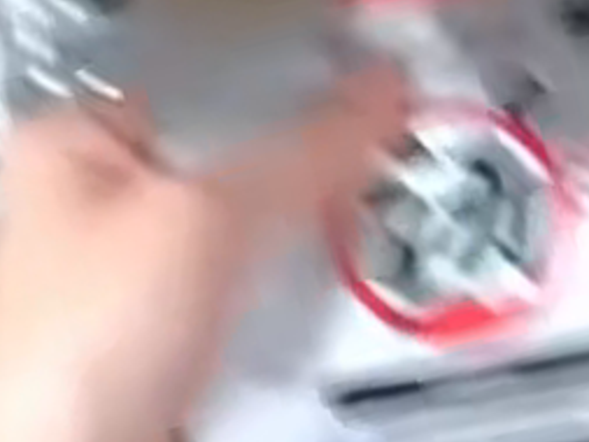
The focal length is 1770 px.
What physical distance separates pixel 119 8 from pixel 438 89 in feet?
0.276

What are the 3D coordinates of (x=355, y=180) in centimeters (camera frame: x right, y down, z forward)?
(1.2, -0.8, 35.5)

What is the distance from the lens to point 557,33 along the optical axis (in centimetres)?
36.7

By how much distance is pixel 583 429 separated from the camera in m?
0.368

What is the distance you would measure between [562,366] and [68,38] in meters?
0.142

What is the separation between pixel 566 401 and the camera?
0.366 metres

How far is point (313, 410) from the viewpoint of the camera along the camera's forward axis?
34.8cm

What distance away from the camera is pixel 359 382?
0.350 metres

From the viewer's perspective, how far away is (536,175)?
0.354 meters

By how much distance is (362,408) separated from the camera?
35.1 centimetres

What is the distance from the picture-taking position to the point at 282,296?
35.4 cm

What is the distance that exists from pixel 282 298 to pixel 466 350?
1.50 inches

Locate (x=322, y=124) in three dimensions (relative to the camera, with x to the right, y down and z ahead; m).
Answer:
(0.006, -0.019, 0.357)

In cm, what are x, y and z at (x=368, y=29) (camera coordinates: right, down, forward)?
(1.5, -3.9, 36.0)

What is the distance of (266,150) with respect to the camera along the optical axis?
358 mm
